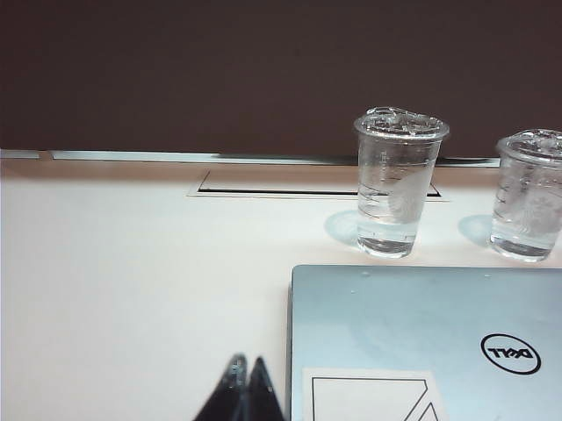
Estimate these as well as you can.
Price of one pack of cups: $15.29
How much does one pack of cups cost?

$15.29

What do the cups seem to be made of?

They seem to be made of clear plastic.

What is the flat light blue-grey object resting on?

It is resting on the white table.

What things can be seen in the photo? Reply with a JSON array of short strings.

["clear cup", "clear cup", "flat light blue-grey object with an oval logo", "white table", "dark gripper tips"]

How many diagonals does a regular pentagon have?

Five diagonals

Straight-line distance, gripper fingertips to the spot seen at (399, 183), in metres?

Approx. 0.342 m.

